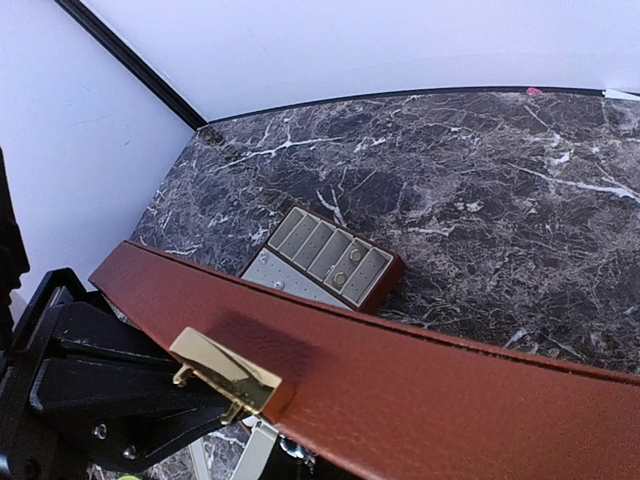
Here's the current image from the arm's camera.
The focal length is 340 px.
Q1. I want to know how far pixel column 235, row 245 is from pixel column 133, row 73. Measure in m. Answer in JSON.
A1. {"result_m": 0.538}

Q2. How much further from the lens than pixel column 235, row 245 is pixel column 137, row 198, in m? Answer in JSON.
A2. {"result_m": 0.271}

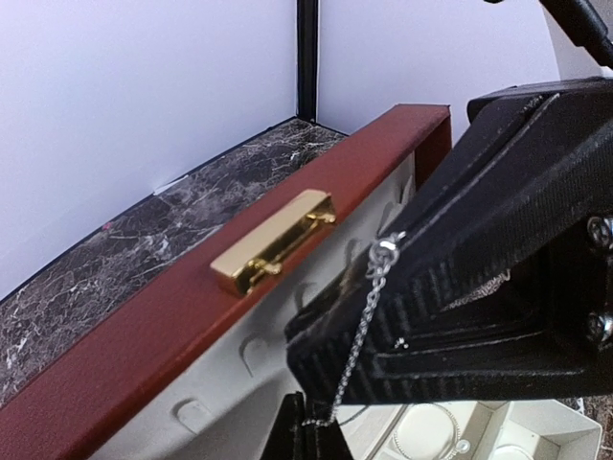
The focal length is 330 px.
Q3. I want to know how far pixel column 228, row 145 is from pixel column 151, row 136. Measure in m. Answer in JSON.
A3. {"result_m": 0.160}

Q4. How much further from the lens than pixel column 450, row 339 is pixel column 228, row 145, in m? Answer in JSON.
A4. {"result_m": 0.507}

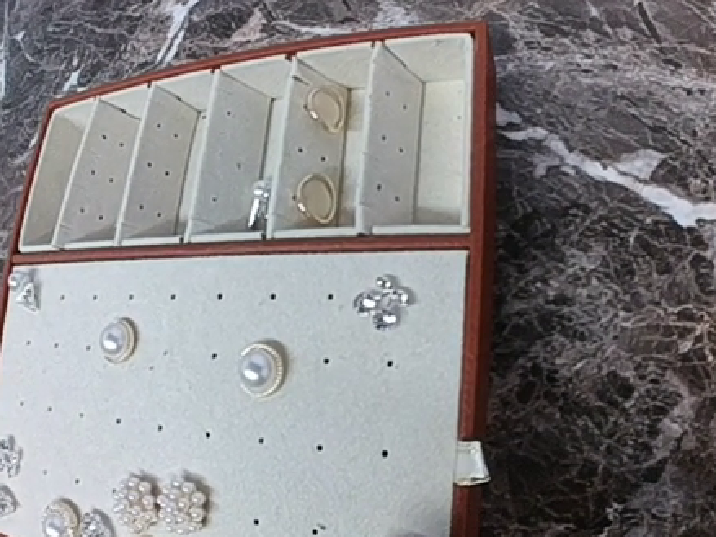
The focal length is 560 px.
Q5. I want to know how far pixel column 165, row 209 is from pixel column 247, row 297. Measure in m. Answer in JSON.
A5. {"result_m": 0.050}

